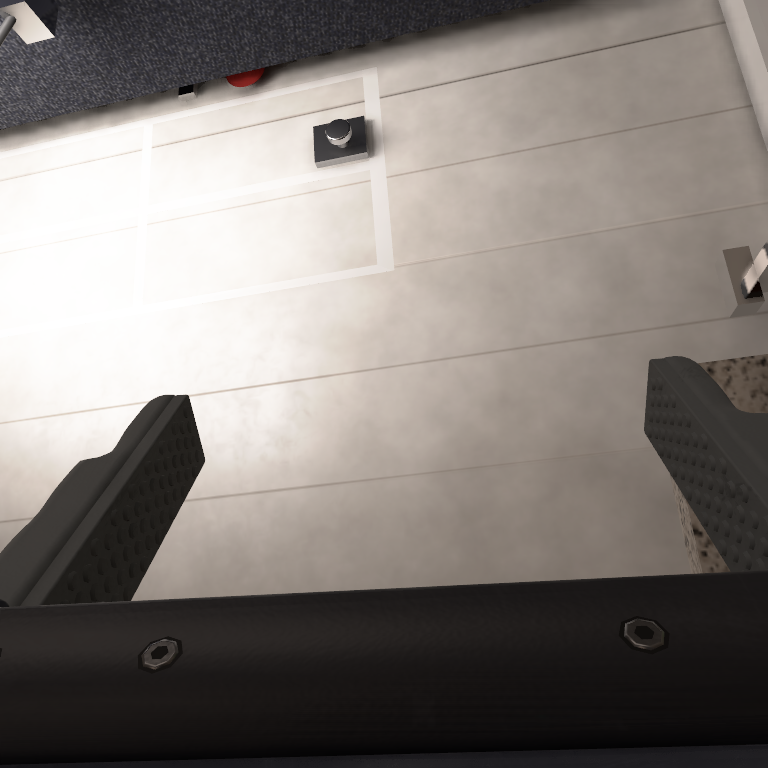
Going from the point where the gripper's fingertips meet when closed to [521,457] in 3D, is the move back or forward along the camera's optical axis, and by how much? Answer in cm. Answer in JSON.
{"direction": "forward", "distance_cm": 102.6}

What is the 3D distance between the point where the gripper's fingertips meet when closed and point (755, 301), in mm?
1057

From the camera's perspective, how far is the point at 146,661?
0.070m

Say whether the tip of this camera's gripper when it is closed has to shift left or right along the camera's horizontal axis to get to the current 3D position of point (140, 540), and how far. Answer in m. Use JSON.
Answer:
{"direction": "left", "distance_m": 0.056}

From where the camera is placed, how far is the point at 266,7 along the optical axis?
4.446 ft

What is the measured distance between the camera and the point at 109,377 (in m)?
1.431

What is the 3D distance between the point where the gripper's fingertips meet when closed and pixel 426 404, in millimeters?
1098

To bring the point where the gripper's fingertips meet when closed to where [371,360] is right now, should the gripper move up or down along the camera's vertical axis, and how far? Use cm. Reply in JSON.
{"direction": "up", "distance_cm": 5.4}

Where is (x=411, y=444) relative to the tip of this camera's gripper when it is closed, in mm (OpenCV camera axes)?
(44, 107, 1077)

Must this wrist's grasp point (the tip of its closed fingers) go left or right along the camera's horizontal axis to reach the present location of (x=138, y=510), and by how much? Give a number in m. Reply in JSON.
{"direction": "left", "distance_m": 0.057}

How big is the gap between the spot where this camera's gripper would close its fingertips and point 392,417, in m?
1.103

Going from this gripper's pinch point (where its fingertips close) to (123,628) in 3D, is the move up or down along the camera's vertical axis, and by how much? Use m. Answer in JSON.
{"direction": "down", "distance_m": 0.021}

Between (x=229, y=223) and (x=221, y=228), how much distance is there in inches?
0.84

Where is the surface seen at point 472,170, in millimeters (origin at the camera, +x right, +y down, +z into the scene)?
(188, -453, 1401)

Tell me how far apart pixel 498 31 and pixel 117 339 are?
110.3cm

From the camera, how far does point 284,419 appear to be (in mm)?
1312

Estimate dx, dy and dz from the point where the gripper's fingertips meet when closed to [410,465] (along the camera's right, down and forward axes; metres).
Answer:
(0.041, 0.144, 1.064)

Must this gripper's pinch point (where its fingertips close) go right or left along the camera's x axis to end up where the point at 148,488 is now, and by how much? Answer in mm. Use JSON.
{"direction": "left", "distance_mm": 56}

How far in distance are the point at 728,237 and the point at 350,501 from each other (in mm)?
862

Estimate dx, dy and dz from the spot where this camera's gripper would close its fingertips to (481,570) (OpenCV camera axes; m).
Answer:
(0.161, 0.316, 0.979)
